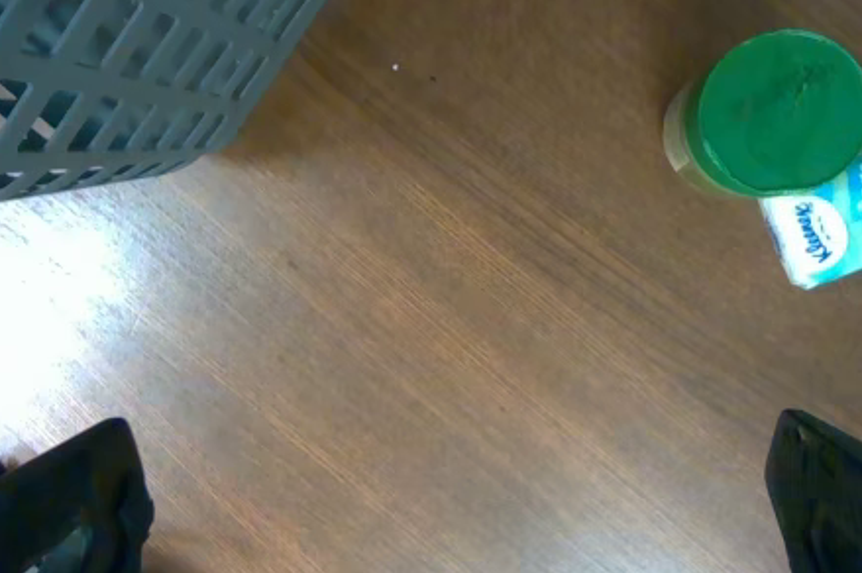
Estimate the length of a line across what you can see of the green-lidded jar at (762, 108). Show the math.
True span ≈ 6.3 cm
Edge pixels: (733, 49), (803, 189)
Span in pixels = √((803 - 733)² + (189 - 49)²) = 157 px
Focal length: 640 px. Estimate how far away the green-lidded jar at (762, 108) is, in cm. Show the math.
Depth = focal length · true span / span in pixels = 640 · 6.3 / 157 = 25.7 cm
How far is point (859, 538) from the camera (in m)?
0.08
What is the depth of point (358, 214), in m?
0.37
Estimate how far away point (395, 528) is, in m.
0.37
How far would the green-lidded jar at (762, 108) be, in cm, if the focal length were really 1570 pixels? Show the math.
Depth = focal length · true span / span in pixels = 1570 · 6.3 / 157 = 63.0 cm
